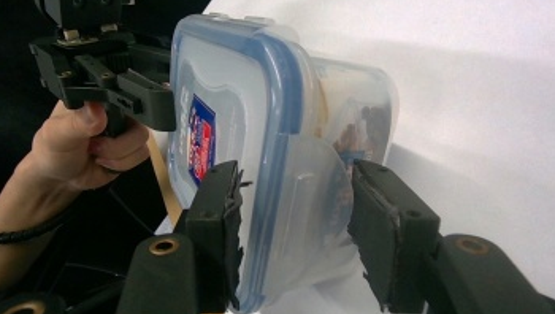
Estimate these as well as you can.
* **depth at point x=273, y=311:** 155mm
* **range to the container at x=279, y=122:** 82mm
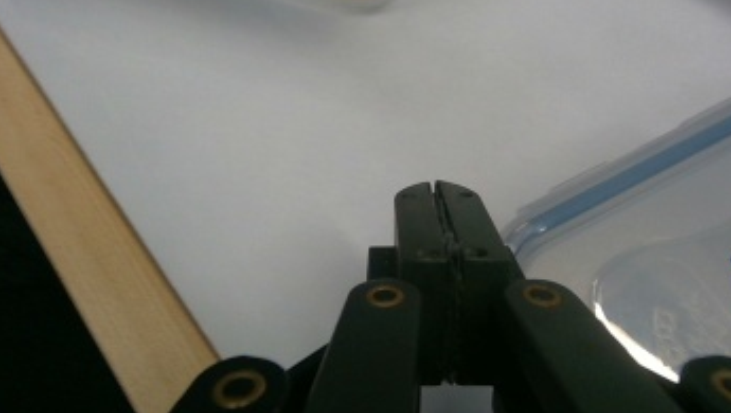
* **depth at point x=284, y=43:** 188mm
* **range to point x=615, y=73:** 172mm
